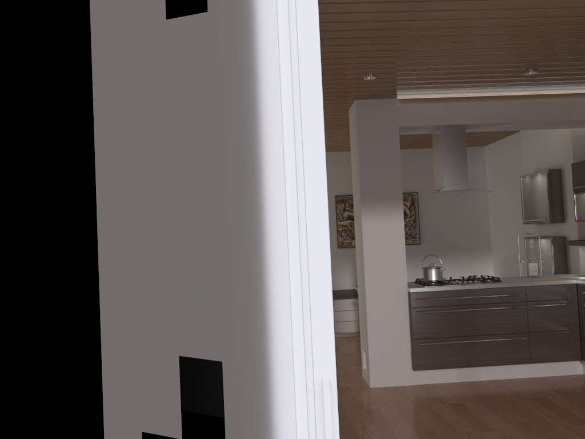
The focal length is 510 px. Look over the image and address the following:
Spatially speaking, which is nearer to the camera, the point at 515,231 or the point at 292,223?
the point at 292,223

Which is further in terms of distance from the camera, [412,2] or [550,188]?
[550,188]

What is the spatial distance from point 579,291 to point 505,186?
2.79 metres

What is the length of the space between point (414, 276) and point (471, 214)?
1319 millimetres

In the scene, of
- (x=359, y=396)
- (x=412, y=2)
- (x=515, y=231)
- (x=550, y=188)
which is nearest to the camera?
(x=412, y=2)

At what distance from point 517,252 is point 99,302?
22.2 feet

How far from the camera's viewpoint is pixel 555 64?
4036 mm

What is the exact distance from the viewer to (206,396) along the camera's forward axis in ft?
4.06

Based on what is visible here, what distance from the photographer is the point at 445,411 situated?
4.00 m

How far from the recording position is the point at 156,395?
1232 millimetres

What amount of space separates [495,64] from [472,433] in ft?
9.05

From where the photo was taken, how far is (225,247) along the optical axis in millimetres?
1255

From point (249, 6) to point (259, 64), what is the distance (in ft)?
0.49

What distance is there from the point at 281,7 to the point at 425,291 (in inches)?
150

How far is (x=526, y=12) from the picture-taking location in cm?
303

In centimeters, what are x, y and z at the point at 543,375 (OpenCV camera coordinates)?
(237, 148, 479)

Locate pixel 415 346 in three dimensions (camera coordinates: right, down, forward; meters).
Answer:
(1.13, 1.16, 4.66)

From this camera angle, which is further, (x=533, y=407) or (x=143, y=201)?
(x=533, y=407)

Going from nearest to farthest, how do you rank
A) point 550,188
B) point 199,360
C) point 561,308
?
point 199,360, point 561,308, point 550,188

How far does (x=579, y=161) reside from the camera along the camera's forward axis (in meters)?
5.41

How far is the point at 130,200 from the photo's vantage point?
4.09 ft

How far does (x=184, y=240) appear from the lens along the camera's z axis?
125 cm

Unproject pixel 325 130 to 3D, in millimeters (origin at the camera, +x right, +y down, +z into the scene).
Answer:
(396, -1078, 6108)
